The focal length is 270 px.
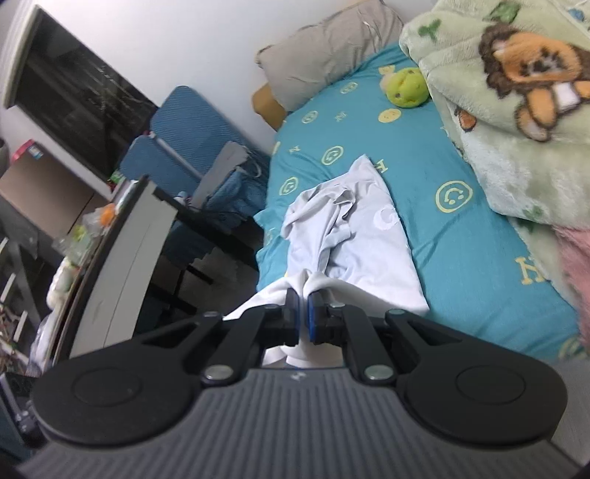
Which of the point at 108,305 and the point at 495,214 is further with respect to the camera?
the point at 108,305

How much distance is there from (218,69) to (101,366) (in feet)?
4.906

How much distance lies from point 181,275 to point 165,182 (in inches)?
30.78

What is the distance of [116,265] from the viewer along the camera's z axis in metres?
0.672

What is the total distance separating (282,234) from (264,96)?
90.6 centimetres

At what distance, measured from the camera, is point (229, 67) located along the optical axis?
1.208 metres

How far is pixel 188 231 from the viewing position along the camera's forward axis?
138.0cm

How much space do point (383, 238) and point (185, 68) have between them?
1.369 metres

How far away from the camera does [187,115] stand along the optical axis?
1.342 m

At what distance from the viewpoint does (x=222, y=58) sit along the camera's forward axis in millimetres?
1168

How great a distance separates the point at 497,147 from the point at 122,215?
946 millimetres

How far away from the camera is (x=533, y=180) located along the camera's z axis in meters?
0.208

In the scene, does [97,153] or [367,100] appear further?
[97,153]

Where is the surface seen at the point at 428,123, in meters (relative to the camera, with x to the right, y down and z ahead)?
(0.314, -0.258, 0.583)

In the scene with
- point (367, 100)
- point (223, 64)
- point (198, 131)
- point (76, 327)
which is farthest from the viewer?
point (198, 131)

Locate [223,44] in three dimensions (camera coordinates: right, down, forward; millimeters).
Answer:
(-383, -929, 1112)

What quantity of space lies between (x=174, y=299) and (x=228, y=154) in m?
0.969

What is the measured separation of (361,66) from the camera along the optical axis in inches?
38.60

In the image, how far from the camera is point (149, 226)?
2.739 ft

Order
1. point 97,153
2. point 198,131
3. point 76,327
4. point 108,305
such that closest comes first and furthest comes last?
point 76,327
point 108,305
point 198,131
point 97,153

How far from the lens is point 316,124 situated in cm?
96.3

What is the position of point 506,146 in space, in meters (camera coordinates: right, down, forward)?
(0.243, -0.097, 0.245)
